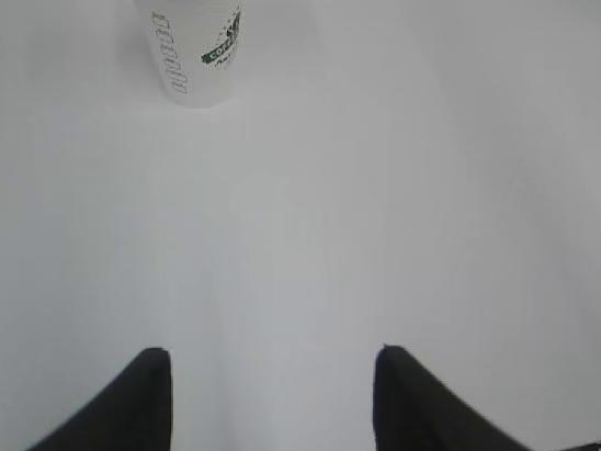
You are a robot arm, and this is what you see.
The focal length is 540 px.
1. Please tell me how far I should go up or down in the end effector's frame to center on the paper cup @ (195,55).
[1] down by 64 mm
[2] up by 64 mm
2
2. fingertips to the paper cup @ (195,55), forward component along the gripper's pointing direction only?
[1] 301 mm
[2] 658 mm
1
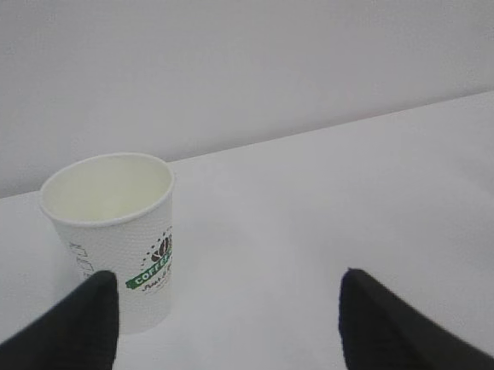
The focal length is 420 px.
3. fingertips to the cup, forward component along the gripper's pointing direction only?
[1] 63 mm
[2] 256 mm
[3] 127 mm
3
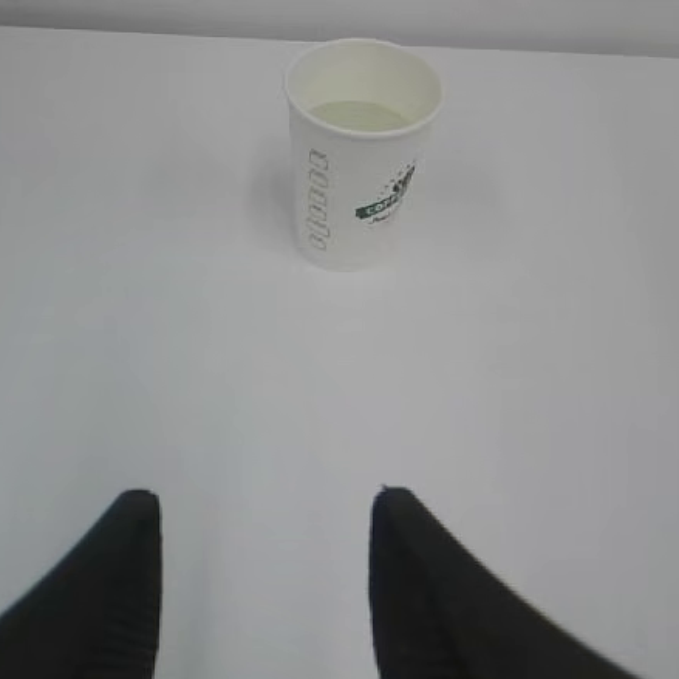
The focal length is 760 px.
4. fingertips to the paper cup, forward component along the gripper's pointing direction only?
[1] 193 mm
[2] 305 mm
2
